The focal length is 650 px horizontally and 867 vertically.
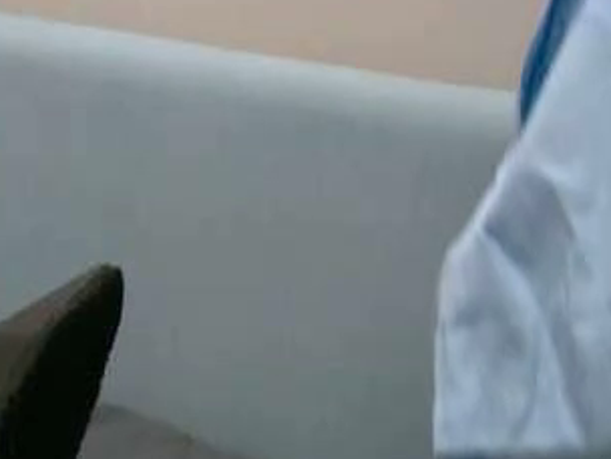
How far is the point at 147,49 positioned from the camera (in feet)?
1.775

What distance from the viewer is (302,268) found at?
1.824 feet

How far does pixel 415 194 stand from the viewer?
51.5 cm

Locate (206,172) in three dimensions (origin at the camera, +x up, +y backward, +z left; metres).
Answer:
(0.035, -0.559, 0.084)

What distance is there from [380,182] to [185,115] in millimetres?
168

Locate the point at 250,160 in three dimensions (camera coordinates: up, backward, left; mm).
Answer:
(42, -545, 45)

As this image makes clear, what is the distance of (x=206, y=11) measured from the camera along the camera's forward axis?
620 mm

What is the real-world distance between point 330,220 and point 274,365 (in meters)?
0.118

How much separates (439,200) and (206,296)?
218 millimetres

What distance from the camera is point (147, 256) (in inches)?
23.45

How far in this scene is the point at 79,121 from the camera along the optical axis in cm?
58.0

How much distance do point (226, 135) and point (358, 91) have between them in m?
0.117

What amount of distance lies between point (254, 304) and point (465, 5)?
0.263 metres

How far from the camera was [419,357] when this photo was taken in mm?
550

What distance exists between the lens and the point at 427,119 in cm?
49.7

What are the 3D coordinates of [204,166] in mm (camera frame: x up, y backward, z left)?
(39, -558, 85)

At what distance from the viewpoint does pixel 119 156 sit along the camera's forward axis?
57.6cm

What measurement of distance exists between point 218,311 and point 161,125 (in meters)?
0.130
